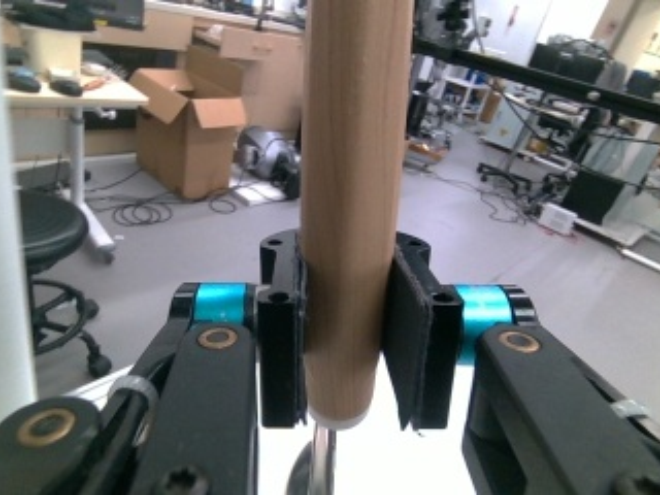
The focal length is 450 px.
The z-distance from the camera to the spot at pixel (324, 440) is 12 cm.
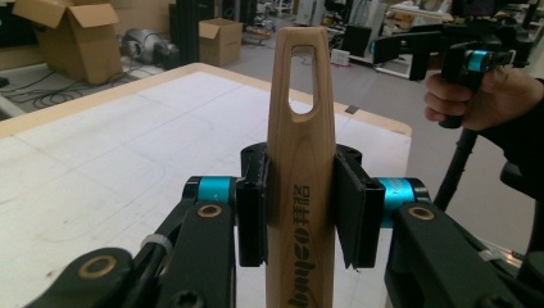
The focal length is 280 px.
The z-distance from the camera to the spot at pixel (73, 213) is 29 cm.
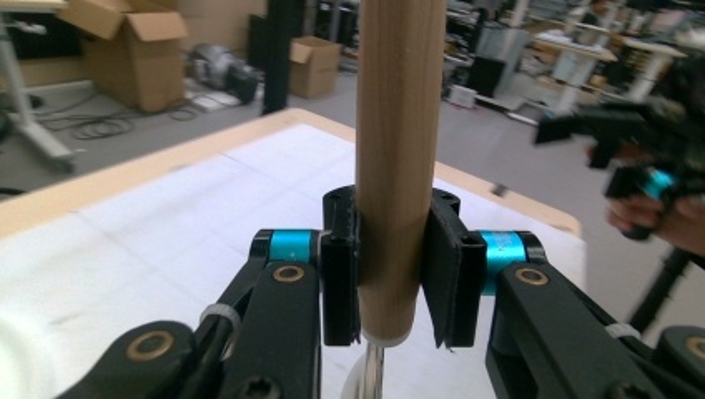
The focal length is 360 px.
The z-distance from the camera to the spot at pixel (403, 308) is 10 cm.
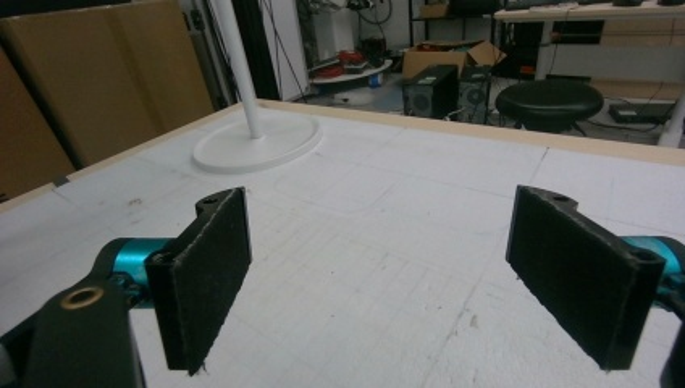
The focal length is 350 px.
The z-distance from the camera to the spot at pixel (349, 177) is 44 cm.
